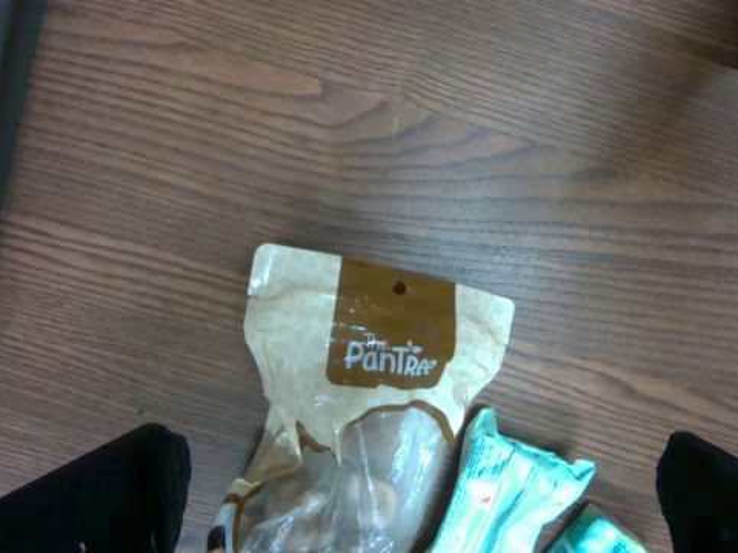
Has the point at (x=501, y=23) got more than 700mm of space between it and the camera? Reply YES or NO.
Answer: NO
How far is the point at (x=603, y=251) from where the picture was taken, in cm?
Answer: Estimated at 30cm.
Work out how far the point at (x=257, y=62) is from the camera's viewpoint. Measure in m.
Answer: Depth: 0.30m.
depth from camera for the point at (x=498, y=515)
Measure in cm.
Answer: It's roughly 27cm from the lens.
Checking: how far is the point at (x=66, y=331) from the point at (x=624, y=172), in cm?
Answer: Roughly 35cm.
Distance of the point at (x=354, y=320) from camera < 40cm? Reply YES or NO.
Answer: YES
